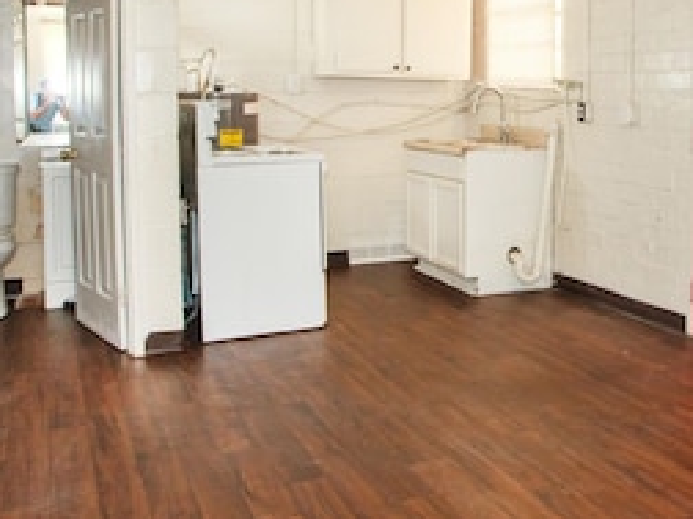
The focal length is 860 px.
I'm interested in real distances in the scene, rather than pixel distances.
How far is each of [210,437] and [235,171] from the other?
1.52 meters

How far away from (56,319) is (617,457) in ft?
11.1

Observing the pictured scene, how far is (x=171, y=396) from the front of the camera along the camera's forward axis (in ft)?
12.7

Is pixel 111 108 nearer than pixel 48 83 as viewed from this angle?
Yes

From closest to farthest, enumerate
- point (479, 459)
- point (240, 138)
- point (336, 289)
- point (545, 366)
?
point (479, 459) → point (545, 366) → point (240, 138) → point (336, 289)

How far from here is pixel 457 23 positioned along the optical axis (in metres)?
6.00

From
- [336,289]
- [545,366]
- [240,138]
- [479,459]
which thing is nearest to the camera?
[479,459]

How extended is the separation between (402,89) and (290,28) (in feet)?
3.02

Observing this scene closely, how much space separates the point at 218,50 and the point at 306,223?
1953 millimetres

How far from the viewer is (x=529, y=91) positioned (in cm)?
562

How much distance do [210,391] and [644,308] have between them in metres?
2.32

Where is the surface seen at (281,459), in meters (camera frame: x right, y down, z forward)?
(-0.19, 0.67, 3.18)

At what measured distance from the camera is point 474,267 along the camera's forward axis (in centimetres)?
526

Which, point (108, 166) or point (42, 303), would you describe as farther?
point (42, 303)

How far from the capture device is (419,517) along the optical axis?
2694 millimetres

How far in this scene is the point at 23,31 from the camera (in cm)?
527

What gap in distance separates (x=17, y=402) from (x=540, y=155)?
3.07 meters

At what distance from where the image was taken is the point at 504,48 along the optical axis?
19.5ft

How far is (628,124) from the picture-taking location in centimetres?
463

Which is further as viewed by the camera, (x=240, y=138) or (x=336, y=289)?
(x=336, y=289)

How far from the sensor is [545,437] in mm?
3176

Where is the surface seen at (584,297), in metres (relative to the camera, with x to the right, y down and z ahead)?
(1.45, 0.24, 5.15)

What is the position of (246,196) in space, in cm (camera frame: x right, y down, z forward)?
(-48, -34, 452)
